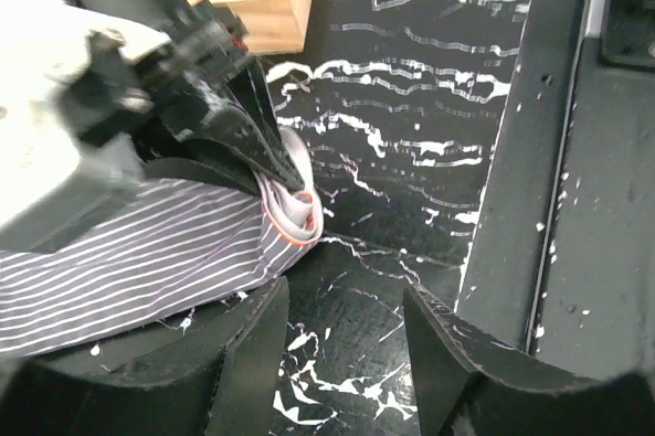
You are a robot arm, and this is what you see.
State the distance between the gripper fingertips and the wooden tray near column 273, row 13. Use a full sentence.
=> The distance separating the wooden tray from the fingertips is 10.0 inches.
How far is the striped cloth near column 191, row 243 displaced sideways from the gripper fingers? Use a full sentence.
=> Lining my fingers up with the striped cloth takes a sideways move of 3.9 inches to the left.
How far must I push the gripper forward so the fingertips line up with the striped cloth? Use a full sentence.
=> Along where the gripper points, the separation between its tips and the striped cloth is 3.6 inches.
